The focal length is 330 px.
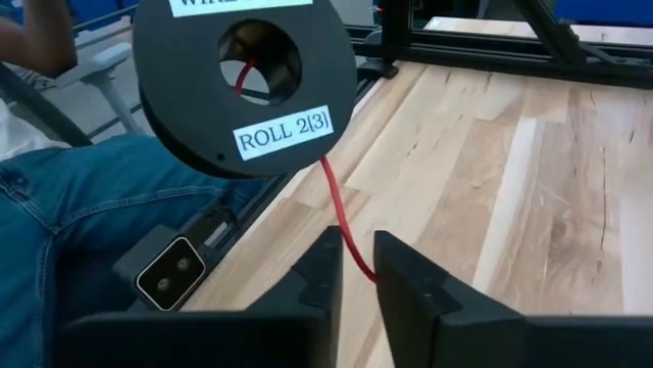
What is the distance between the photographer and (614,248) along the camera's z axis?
0.240m

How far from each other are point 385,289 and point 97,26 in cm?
343.3

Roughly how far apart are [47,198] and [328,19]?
0.663 meters

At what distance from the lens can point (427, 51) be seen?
0.468m

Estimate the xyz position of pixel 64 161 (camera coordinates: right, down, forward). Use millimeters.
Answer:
(-494, -46, 615)

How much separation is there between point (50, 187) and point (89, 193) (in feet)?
0.246

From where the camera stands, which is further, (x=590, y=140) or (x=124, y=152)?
(x=124, y=152)

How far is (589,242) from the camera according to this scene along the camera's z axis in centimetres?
24.6

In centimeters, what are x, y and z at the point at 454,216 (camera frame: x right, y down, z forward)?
(10.7, 2.6, 27.9)

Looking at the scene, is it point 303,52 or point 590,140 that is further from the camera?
point 590,140

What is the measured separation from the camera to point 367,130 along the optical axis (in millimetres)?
379

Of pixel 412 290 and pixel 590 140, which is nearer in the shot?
pixel 412 290

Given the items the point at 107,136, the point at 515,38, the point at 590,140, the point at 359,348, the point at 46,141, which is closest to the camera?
the point at 359,348

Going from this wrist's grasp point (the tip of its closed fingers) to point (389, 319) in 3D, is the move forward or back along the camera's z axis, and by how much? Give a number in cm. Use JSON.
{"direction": "back", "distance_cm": 2.2}

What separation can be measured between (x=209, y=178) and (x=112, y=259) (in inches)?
10.95

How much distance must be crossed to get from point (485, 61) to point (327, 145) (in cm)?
41.3

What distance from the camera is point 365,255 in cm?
26.3

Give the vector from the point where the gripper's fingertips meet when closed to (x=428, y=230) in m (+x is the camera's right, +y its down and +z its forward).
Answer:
(0.071, 0.018, 0.162)

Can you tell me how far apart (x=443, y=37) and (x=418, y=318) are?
1.679 ft

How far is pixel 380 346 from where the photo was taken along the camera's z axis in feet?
0.694

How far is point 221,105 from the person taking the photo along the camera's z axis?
0.096m

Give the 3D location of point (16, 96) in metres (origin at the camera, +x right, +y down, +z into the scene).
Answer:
(-0.677, -0.193, 0.714)

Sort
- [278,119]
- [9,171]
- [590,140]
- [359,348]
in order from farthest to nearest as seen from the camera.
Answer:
[9,171] > [590,140] > [359,348] > [278,119]

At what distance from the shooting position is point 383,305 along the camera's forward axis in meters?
0.094

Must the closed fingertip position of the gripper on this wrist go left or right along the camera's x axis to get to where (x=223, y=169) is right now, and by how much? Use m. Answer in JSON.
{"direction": "left", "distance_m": 0.042}

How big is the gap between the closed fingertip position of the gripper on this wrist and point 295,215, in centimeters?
19.6

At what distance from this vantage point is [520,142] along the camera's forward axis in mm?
333
